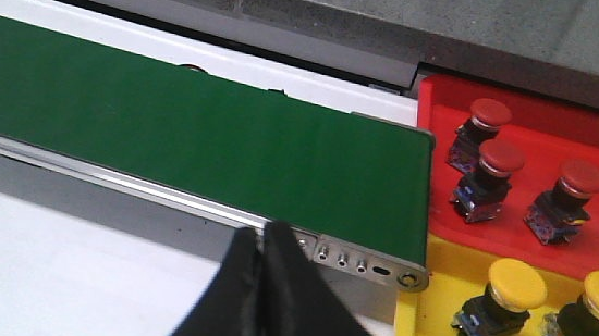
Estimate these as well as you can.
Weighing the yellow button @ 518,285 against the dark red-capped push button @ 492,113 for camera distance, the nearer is the yellow button.
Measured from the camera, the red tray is 24.4 in away.
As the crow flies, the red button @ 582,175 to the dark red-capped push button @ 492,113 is 3.6 in.
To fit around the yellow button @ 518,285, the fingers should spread 1.4 in.
